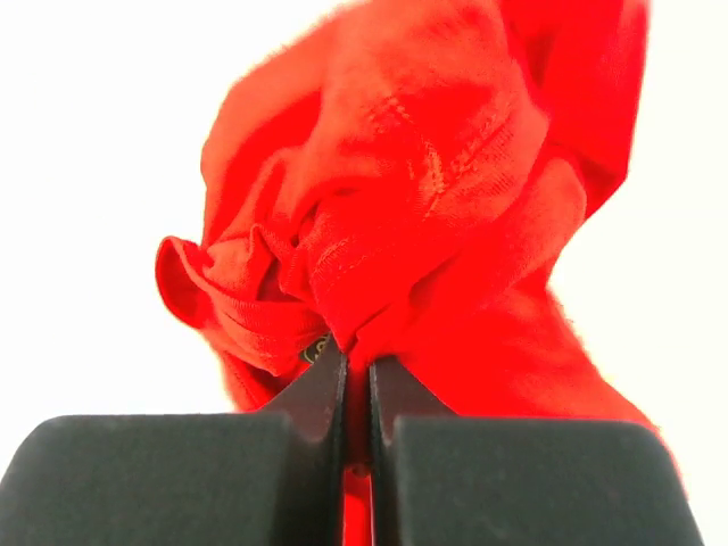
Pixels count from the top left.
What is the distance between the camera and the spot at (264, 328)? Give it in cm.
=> About 12.8 cm.
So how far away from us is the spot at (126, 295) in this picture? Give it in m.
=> About 0.276 m.
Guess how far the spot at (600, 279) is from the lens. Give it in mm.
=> About 259 mm.
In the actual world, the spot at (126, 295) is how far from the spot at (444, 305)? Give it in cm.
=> About 23.2 cm.
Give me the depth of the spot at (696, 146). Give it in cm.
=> About 25.8 cm.
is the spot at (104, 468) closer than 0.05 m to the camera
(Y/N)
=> Y.
